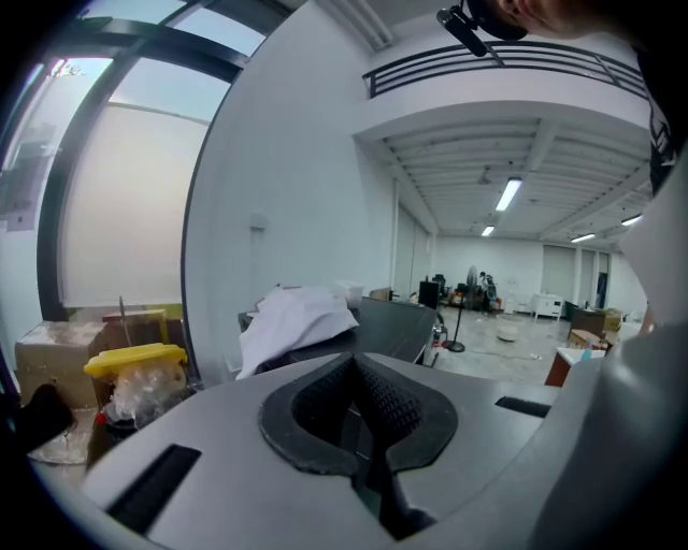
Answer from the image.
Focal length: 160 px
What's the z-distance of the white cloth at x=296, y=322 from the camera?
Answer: about 329 mm
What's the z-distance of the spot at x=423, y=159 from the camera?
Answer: about 2046 mm
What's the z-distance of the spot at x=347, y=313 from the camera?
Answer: about 422 mm
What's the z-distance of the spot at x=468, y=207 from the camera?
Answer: about 3412 mm
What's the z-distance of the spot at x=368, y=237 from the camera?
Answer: about 1859 mm
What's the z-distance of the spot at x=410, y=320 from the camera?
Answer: about 530 mm
